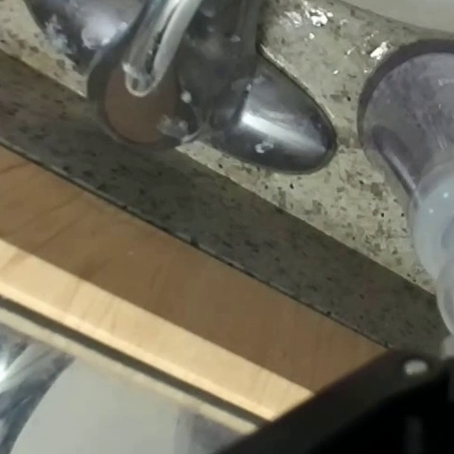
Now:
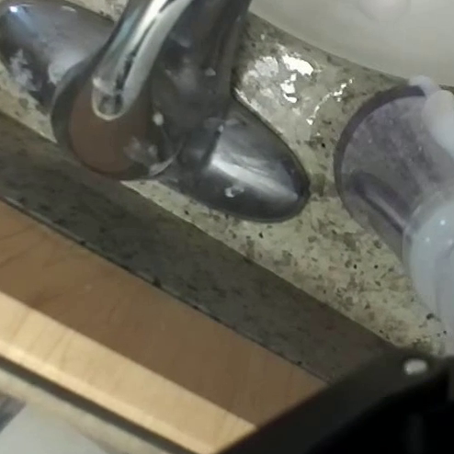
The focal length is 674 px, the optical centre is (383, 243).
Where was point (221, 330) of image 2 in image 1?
[255, 286]
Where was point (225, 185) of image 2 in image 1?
[255, 141]
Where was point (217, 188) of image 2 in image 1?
[248, 144]
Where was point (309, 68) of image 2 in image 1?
[332, 21]
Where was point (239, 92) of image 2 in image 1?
[265, 49]
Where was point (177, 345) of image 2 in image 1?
[214, 304]
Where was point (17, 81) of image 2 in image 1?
[53, 44]
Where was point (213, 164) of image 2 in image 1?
[243, 121]
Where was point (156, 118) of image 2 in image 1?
[184, 96]
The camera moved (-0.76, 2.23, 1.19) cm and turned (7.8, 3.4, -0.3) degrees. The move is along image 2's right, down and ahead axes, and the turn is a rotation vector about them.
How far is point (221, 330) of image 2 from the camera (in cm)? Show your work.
Match in image 1: (255, 286)
Lens distortion: small
Without the rotation = (255, 286) rotated by (-7.8, -3.4, 0.3) degrees = (210, 380)
Shift in y = 380 - 330 = 50 px
Pixels from centre = 380 - 243 = 137 px
Depth = (focal length * move down - pixels from centre * move ahead) / shift = (674 * 2.23 - 137 * 1.19) / 50 = (1503.02 - 163.03) / 50 = 1339.99 / 50 = 26.8 cm
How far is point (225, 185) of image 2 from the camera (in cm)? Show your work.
Match in image 1: (255, 141)
Lens distortion: small
Without the rotation = (255, 141) rotated by (-7.8, -3.4, 0.3) degrees = (215, 232)
Shift in y = 232 - 185 = 47 px
Pixels from centre = 232 - 243 = -11 px
Depth = (focal length * move down - pixels from centre * move ahead) / shift = (674 * 2.23 - (-11) * 1.19) / 47 = (1503.02 - (-13.09)) / 47 = 1516.11 / 47 = 32.3 cm
